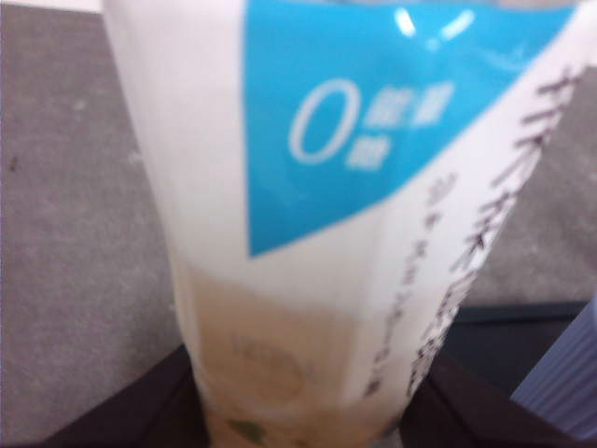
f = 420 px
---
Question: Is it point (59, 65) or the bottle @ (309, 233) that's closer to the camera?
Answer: bottle @ (309, 233)

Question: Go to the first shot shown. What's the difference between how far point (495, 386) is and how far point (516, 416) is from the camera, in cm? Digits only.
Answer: 15.7

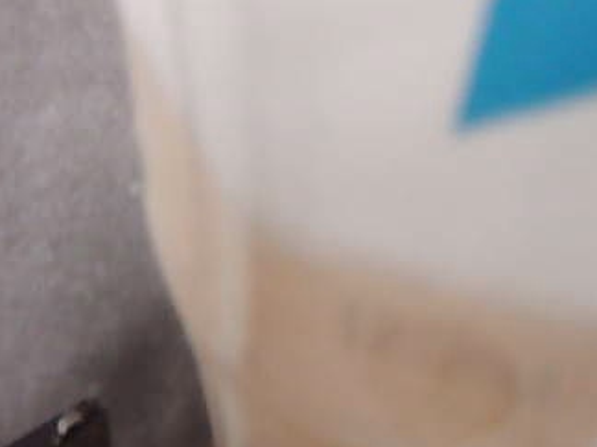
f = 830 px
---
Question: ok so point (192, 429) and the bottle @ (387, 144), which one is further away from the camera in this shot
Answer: point (192, 429)

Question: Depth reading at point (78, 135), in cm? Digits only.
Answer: 22.3

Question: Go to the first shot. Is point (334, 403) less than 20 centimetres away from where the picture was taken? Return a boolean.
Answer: true

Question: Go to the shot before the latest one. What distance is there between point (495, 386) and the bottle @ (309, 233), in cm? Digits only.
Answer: 22.0

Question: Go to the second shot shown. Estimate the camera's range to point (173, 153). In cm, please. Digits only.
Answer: 6.4

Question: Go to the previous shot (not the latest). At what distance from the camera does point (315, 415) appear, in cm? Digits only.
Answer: 7.5

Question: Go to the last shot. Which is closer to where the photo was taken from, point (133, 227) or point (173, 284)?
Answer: point (173, 284)

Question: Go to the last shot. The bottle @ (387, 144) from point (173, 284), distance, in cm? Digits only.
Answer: 3.6

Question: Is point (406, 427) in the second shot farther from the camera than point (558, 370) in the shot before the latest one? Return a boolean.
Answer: false

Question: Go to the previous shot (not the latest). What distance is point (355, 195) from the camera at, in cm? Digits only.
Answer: 5.1

